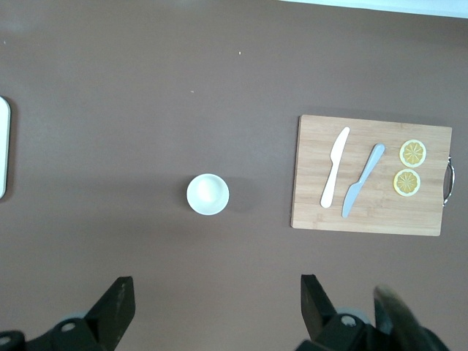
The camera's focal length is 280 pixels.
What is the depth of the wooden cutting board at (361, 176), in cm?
60.9
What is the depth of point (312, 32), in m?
0.587
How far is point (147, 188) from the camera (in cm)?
59.2
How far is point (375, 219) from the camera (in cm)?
59.9
